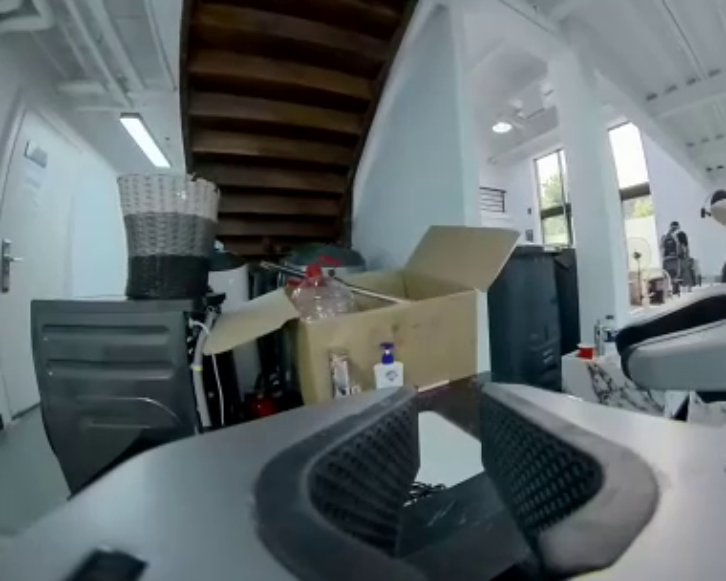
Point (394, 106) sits 1.76 m from the camera.
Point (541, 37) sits 1.13 m from the camera.
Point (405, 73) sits 1.58 m from the camera.
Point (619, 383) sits 0.79 m from the camera.
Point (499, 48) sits 1.57 m from the camera.
